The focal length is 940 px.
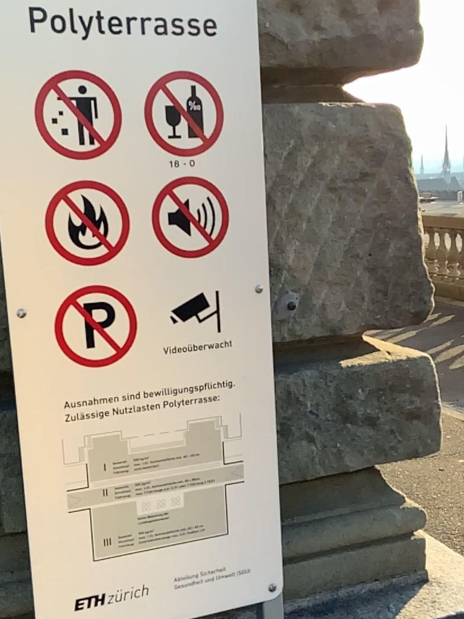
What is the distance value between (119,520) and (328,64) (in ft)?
3.14

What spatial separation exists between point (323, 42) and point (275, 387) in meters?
0.68

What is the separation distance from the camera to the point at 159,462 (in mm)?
1518

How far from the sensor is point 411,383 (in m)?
1.84

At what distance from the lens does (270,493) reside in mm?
1585

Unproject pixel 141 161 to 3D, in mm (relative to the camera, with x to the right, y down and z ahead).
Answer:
(-138, -226, 1449)

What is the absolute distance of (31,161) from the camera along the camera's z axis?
4.57ft

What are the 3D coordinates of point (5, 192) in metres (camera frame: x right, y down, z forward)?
(-0.33, -0.17, 1.40)

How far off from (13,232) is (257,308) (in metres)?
0.41

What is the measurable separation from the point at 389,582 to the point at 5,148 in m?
1.15

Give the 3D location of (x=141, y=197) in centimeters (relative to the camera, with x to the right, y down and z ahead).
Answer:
(-14, -17, 145)

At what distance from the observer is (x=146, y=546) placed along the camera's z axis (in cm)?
155

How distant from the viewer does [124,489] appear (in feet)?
4.94

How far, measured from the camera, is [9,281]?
4.64 ft

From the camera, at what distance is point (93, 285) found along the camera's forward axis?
1435mm

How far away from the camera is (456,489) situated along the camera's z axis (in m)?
4.41
